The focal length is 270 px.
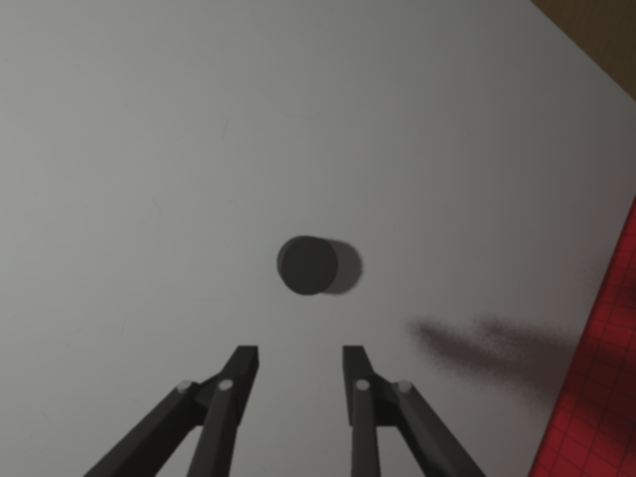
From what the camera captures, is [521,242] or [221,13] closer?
[221,13]

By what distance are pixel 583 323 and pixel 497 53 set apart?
1.143ft

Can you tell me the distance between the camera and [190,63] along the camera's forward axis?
21.8 cm

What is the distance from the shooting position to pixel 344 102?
0.828ft

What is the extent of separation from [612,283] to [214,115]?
0.645 m

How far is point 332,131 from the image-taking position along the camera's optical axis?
251 millimetres

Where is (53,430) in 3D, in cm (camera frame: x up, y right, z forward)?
(-14.7, -20.3, 20.5)

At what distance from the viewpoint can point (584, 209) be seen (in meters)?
0.337

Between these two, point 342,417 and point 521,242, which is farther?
point 521,242

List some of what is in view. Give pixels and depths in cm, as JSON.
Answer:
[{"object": "cylinder", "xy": [307, 264], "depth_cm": 22.4}]

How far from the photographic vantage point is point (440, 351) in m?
0.291

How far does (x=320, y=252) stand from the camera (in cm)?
22.6

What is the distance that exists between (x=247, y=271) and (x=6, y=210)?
0.574 ft

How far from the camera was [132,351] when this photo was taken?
0.710 ft

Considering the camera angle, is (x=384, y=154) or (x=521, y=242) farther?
(x=521, y=242)

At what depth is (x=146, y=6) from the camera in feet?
0.686

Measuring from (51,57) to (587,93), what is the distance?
54.6cm

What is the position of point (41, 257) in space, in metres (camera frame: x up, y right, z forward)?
(-0.014, -0.205, 0.199)
